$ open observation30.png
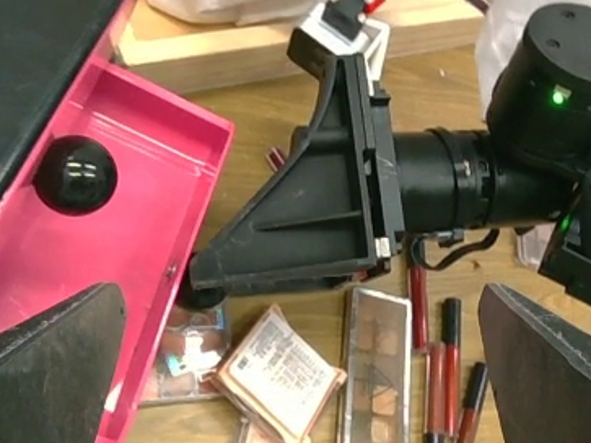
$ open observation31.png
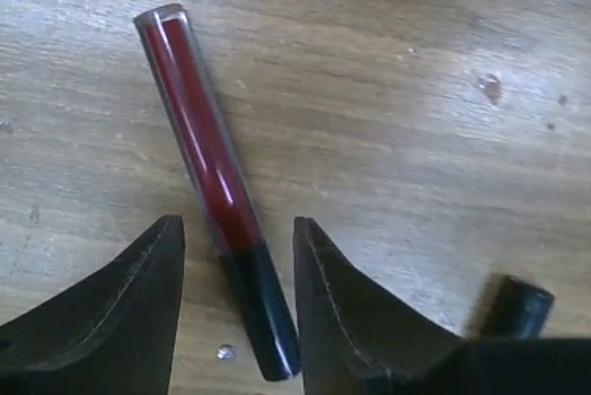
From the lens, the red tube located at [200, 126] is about 16.0 cm away.
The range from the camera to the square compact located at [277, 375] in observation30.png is 38.9 cm.
